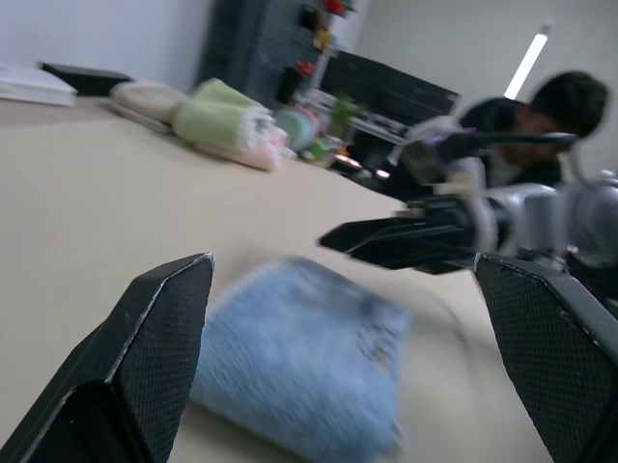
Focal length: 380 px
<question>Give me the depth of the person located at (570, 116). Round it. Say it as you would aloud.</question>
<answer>Eighty-eight centimetres.</answer>
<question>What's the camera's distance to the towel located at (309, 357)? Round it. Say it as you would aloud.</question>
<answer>Twenty centimetres.</answer>
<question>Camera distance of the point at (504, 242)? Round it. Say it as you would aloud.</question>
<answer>Thirty centimetres.</answer>
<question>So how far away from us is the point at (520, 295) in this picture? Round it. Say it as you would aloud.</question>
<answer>Eight centimetres.</answer>
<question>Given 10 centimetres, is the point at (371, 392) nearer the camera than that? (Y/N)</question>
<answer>N.</answer>
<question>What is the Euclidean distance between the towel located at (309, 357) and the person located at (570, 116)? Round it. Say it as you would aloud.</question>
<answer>Ninety-eight centimetres.</answer>
